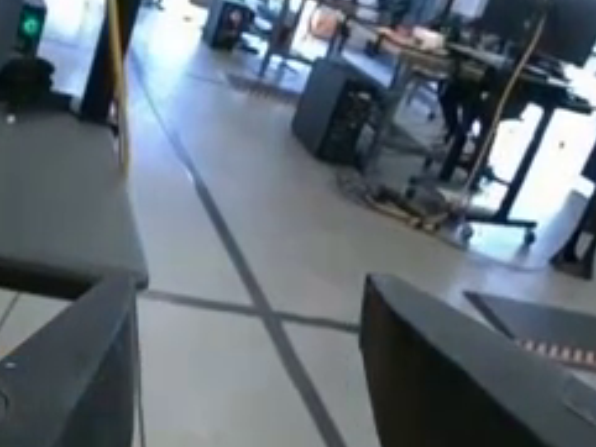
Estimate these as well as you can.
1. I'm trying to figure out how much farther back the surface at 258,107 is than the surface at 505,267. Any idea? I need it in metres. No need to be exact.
approx. 1.3 meters
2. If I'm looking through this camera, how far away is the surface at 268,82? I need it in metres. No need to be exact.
approx. 6.3 meters
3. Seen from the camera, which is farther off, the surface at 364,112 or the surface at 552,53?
the surface at 364,112
